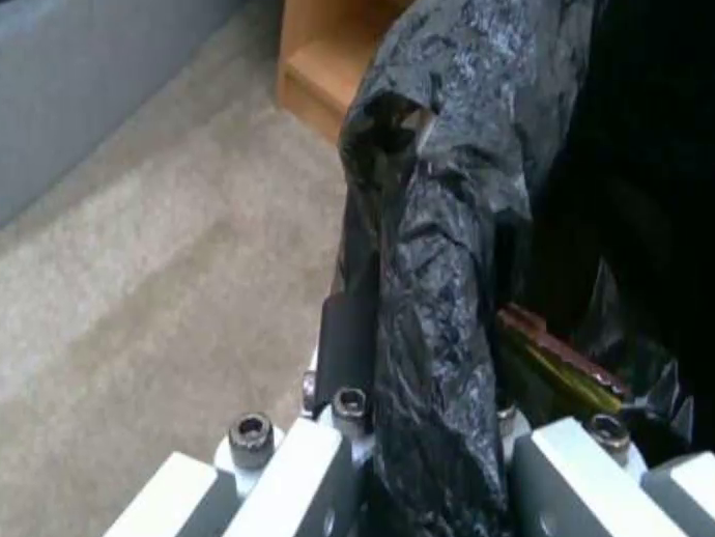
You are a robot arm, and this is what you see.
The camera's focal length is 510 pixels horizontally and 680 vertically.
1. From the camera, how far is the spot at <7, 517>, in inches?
16.8 in.
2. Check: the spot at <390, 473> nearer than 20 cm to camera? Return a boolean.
True
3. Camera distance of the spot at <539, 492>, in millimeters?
83 mm.
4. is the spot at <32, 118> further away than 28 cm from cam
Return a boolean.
True
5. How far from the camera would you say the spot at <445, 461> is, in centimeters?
8.3 cm.
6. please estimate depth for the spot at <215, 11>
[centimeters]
84.0 cm.
